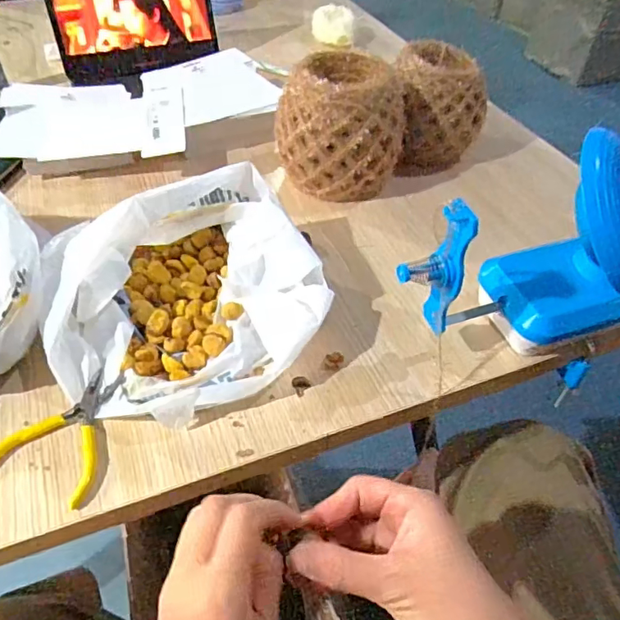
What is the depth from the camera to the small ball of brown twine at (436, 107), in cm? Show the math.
Edge pixels: (436, 39), (436, 172)
Physical span across the view ≈ 17.8 cm
Span in the image = 172 - 39 = 133 px
Focal length ≈ 530 px
Depth = focal length · physical span / span in the image = 530 · 17.8 / 133 = 70.9 cm
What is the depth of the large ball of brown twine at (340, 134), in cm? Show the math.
Edge pixels: (340, 48), (340, 202)
Physical span across the view ≈ 18.9 cm
Span in the image = 202 - 48 = 154 px
Depth = focal length · physical span / span in the image = 530 · 18.9 / 154 = 65.0 cm
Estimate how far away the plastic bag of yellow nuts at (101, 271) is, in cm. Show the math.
Edge pixels: (56, 382), (316, 251)
Physical span across the view ≈ 26.1 cm
Span in the image = √((316 - 56)² + (382 - 251)²) = 291 px
Depth = focal length · physical span / span in the image = 530 · 26.1 / 291 = 47.5 cm
